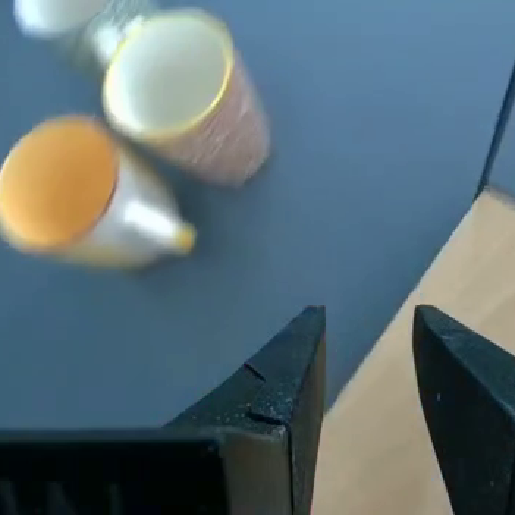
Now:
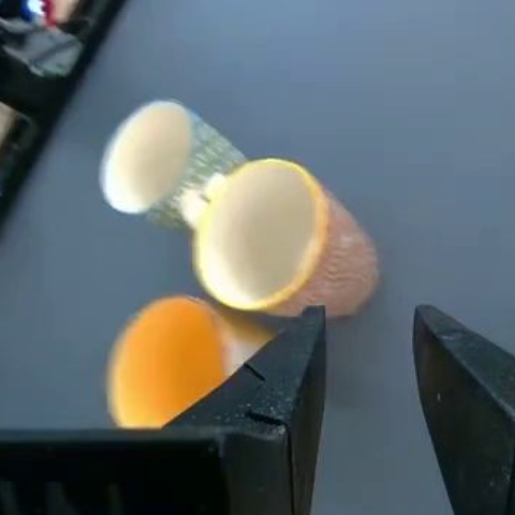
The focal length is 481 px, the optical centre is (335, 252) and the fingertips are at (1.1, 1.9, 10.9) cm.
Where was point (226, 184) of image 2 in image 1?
[144, 30]
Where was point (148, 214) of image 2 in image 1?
[59, 38]
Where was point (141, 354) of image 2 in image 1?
[34, 167]
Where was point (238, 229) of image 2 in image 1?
[148, 73]
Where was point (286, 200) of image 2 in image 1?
[199, 59]
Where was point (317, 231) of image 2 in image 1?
[221, 90]
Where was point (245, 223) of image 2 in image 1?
[156, 69]
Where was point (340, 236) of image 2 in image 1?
[240, 99]
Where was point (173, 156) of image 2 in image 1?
out of view
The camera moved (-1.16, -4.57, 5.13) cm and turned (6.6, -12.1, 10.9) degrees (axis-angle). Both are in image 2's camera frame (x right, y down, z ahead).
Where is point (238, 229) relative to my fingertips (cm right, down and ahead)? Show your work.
In image 1: (148, 73)
Lens distortion: small
Without the rotation = (148, 73) rotated by (-6.6, 12.1, -10.9) degrees = (239, 168)
Disparity in y = 168 - 229 = -61 px
Pixels from centre = 168 - 252 = -84 px
Depth = (focal length * move down - pixels from centre * move ahead) / disparity = (481 * (-4.57) - (-84) * 5.13) / (-61) = (-2198.17 - (-430.92)) / (-61) = -1767.25 / (-61) = 29.0 cm
Right of the camera = (x - centre x) * depth / focal length = (238 - 335) * 29.0 / 481 = -5.8 cm
Down from the camera = (y - centre y) * depth / focal length = (229 - 252) * 29.0 / 481 = -1.4 cm
Offset = (right, down, depth) - fingertips = (-5.8, -1.4, 29.0) - (1.1, 1.9, 10.9) = (-6.9, -3.3, 18.1) cm
Between the fingers? no
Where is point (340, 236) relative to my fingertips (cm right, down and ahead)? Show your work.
In image 1: (240, 99)
Lens distortion: small
Without the rotation = (240, 99) rotated by (-6.6, 12.1, -10.9) degrees = (323, 171)
Disparity in y = 171 - 236 = -65 px
Pixels from centre = 171 - 252 = -81 px
Depth = (focal length * move down - pixels from centre * move ahead) / disparity = (481 * (-4.57) - (-81) * 5.13) / (-65) = (-2198.17 - (-415.53)) / (-65) = -1782.64 / (-65) = 27.4 cm
Right of the camera = (x - centre x) * depth / focal length = (340 - 335) * 27.4 / 481 = 0.3 cm
Down from the camera = (y - centre y) * depth / focal length = (236 - 252) * 27.4 / 481 = -0.9 cm
Offset = (right, down, depth) - fingertips = (0.3, -0.9, 27.4) - (1.1, 1.9, 10.9) = (-0.8, -2.8, 16.5) cm
Between the fingers? no
